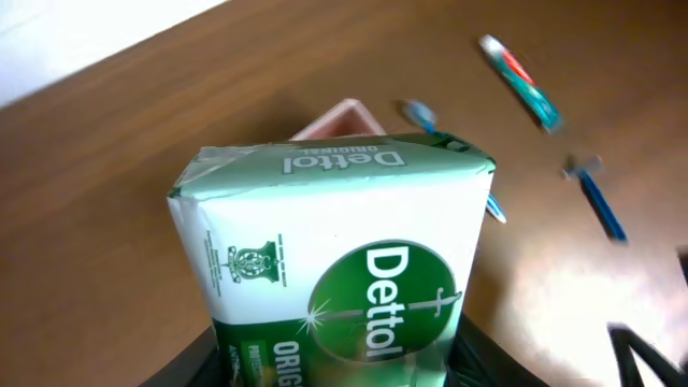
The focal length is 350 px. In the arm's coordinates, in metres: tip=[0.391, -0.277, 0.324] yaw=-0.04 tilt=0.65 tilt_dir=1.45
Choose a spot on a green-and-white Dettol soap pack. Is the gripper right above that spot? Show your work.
Green-and-white Dettol soap pack: at (334, 258)
Going straight down, the gripper lands at: (342, 317)
Error right in the image ≈ -0.004 m
Error up in the image ≈ 0.015 m
Image right, in the arm's axes = (cos(yaw), sin(yaw)) = (cos(-0.04), sin(-0.04)) = (0.999, -0.040)
Image up, in the arm's axes = (-sin(yaw), cos(yaw)) = (0.040, 0.999)
Move = error right × image right + error up × image up = -0.004 × (0.999, -0.040) + 0.015 × (0.040, 0.999) = (-0.003, 0.015) m
Goal = tip + move = (0.391, -0.277) + (-0.003, 0.015) = (0.388, -0.262) m
Length of the move = √((-0.003)² + 0.015²) = 0.015 m
Lined up (within 0.02 m)? 0.015 < 0.02, so yes
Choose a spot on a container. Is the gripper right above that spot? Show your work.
Container: at (344, 112)
Going straight down, the gripper lands at: (342, 317)
Error right in the image ≈ 0.013 m
Error up in the image ≈ 0.171 m
Image right, in the arm's axes = (cos(yaw), sin(yaw)) = (cos(-0.04), sin(-0.04)) = (0.999, -0.040)
Image up, in the arm's axes = (-sin(yaw), cos(yaw)) = (0.040, 0.999)
Move = error right × image right + error up × image up = 0.013 × (0.999, -0.040) + 0.171 × (0.040, 0.999) = (0.020, 0.170) m
Goal = tip + move = (0.391, -0.277) + (0.020, 0.170) = (0.411, -0.107) m
Length of the move = √(0.020² + 0.170²) = 0.171 m
Lined up (within 0.02 m)? 0.171 ≥ 0.02, so no
